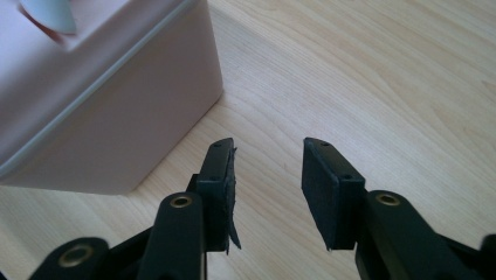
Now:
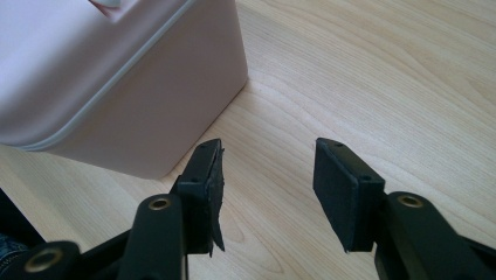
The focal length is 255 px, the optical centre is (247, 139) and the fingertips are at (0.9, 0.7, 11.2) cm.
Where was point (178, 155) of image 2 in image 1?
[146, 170]
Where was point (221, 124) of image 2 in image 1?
[193, 138]
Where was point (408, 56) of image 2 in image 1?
[381, 80]
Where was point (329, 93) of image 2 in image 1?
[303, 112]
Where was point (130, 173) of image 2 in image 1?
[94, 191]
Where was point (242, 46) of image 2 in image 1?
[218, 59]
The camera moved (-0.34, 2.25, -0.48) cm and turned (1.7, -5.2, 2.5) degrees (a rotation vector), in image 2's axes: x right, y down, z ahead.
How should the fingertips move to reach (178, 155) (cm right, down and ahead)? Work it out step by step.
In image 1: (146, 170)
Lens distortion: small
Corrected for the turn = (146, 170) rotated by (-1.7, 5.2, -2.5) degrees = (173, 180)
Parallax in y = 180 - 155 = 25 px
Pixels from centre = 180 - 139 = 41 px
Depth = (focal length * move down - pixels from centre * move ahead) / parallax = (255 * 2.25 - 41 * (-0.48)) / 25 = (573.75 - (-19.68)) / 25 = 593.43 / 25 = 23.7 cm
Right of the camera = (x - centre x) * depth / focal length = (178 - 247) * 23.7 / 255 = -6.4 cm
Down from the camera = (y - centre y) * depth / focal length = (155 - 139) * 23.7 / 255 = 1.5 cm
Offset = (right, down, depth) - fingertips = (-6.4, 1.5, 23.7) - (0.9, 0.7, 11.2) = (-7.3, 0.8, 12.5) cm
Would closing now pinch that exact spot? no
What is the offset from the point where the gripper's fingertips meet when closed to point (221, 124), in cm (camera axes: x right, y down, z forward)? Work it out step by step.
In image 1: (193, 138)
Lens distortion: small
Corrected for the turn = (193, 138) rotated by (-1.7, 5.2, -2.5) degrees = (217, 147)
Parallax in y = 147 - 124 = 23 px
Pixels from centre = 147 - 139 = 8 px
Depth = (focal length * move down - pixels from centre * move ahead) / parallax = (255 * 2.25 - 8 * (-0.48)) / 23 = (573.75 - (-3.84)) / 23 = 577.59 / 23 = 25.1 cm
Right of the camera = (x - centre x) * depth / focal length = (221 - 247) * 25.1 / 255 = -2.6 cm
Down from the camera = (y - centre y) * depth / focal length = (124 - 139) * 25.1 / 255 = -1.5 cm
Offset = (right, down, depth) - fingertips = (-2.6, -1.5, 25.1) - (0.9, 0.7, 11.2) = (-3.5, -2.2, 13.9) cm
Would closing now pinch that exact spot? no
